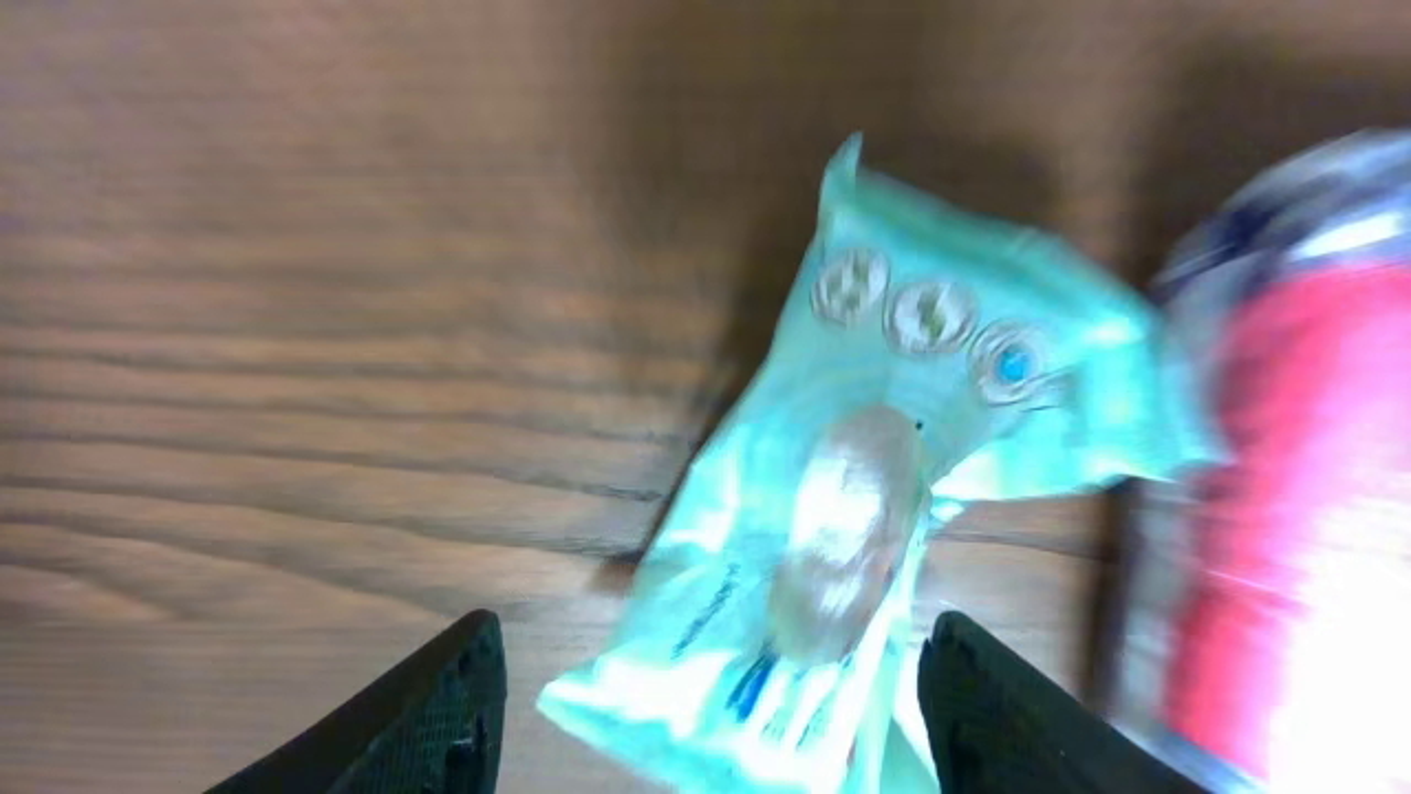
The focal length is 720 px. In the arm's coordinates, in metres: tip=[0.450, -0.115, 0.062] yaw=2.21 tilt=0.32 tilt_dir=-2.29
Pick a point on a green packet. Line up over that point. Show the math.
Green packet: at (962, 382)
Spot straight below the gripper: (717, 568)
Offset right in the picture ≈ 0.040 m
Offset up in the picture ≈ 0.034 m
Picture right, in the arm's axes = (cos(yaw), sin(yaw)) = (cos(2.21), sin(2.21)) = (-0.597, 0.803)
Picture up, in the arm's axes = (-sin(yaw), cos(yaw)) = (-0.803, -0.597)
Move = offset right × picture right + offset up × picture up = 0.040 × (-0.597, 0.803) + 0.034 × (-0.803, -0.597) = (-0.051, 0.012) m
Target = tip + move = (0.450, -0.115) + (-0.051, 0.012) = (0.399, -0.103) m
Length of the move = √((-0.051)² + 0.012²) = 0.052 m
Lined up before moving (within 0.02 m)? 0.052 ≥ 0.02, so no
